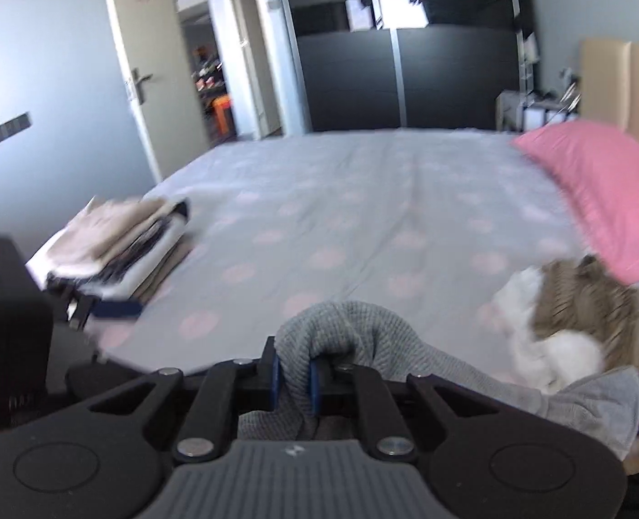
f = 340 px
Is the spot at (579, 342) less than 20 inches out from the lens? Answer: yes
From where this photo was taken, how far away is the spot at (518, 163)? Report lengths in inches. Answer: 41.6 inches
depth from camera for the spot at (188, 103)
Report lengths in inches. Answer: 98.1 inches
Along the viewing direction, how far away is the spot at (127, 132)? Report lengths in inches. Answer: 76.6 inches
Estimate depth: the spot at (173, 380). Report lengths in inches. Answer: 3.1 inches
